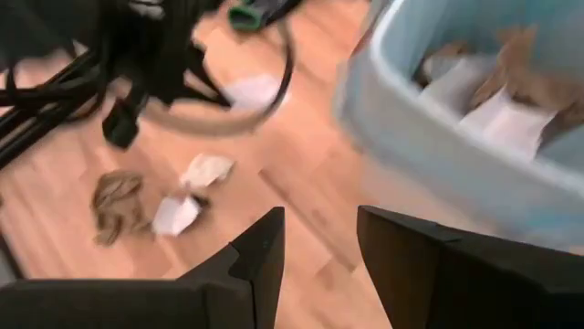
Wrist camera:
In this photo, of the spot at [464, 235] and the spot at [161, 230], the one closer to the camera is the spot at [464, 235].
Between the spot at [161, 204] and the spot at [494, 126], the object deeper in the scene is the spot at [161, 204].
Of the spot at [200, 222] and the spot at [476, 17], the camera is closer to the spot at [476, 17].
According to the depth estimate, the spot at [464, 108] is twenty-eight centimetres from the camera.
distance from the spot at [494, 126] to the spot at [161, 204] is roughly forty-two centimetres
